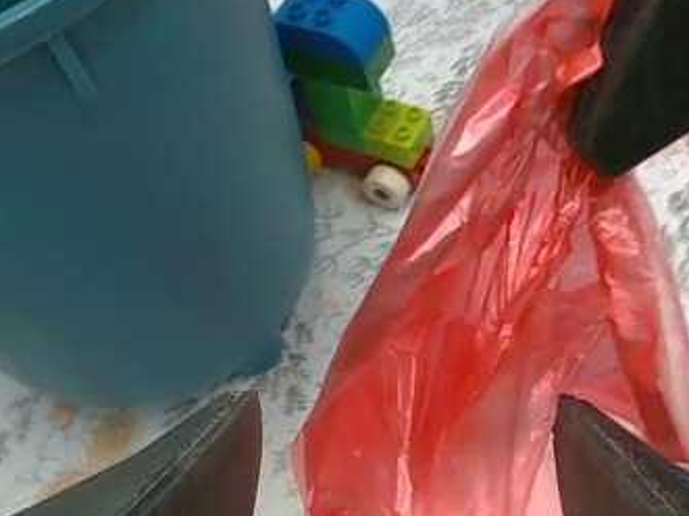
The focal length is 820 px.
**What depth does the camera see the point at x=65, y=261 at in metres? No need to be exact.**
0.32

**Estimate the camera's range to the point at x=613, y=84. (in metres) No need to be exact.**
0.11

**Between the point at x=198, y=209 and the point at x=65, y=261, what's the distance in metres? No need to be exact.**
0.06

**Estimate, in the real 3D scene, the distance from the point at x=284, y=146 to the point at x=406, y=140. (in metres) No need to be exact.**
0.12

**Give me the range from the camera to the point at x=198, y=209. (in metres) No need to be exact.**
0.34

